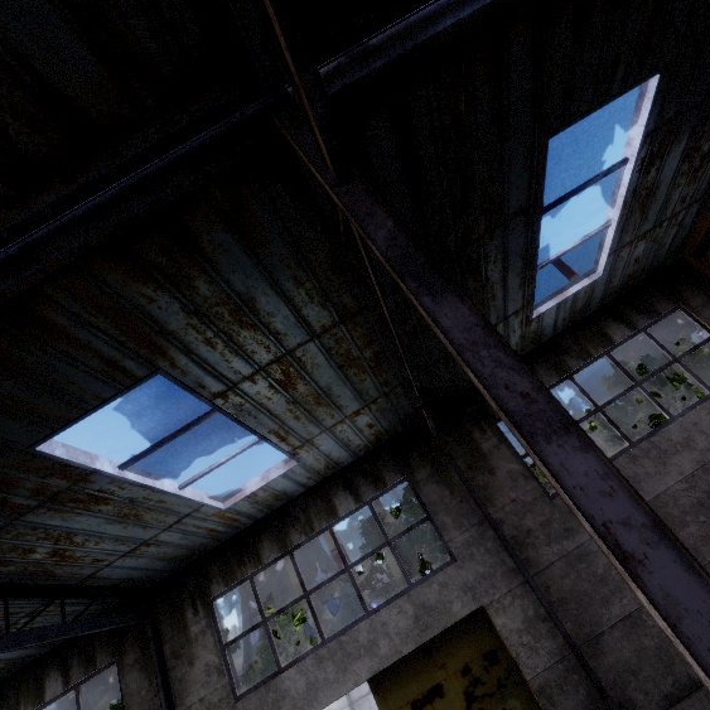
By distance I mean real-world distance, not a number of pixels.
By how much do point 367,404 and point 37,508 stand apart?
18.6ft

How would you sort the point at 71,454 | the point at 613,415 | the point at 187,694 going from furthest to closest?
the point at 613,415
the point at 187,694
the point at 71,454

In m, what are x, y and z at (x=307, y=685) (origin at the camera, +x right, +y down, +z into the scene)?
(-0.97, 6.84, 8.60)

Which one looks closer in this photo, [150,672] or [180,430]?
[180,430]

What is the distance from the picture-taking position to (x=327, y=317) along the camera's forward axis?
6.08 meters

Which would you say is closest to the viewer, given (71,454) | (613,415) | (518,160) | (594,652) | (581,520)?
(581,520)

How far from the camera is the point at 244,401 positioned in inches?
263

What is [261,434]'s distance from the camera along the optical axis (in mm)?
7605

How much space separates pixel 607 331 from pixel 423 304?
963cm

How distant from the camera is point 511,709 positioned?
7.72m

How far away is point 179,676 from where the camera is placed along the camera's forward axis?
9.33 metres

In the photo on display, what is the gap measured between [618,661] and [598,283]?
7611 mm

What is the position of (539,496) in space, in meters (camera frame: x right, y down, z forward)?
(4.09, 3.11, 8.83)

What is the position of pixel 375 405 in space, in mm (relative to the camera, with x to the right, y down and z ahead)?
(458, 1074, 8713)

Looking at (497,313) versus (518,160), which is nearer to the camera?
(518,160)

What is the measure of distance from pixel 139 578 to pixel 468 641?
295 inches

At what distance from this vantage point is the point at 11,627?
8722 mm

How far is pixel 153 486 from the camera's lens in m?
7.23

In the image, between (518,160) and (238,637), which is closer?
(518,160)

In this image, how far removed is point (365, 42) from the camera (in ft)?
11.9

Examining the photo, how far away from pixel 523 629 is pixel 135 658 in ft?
28.7

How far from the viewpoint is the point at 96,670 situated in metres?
9.91

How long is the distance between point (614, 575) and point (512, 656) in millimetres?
2582
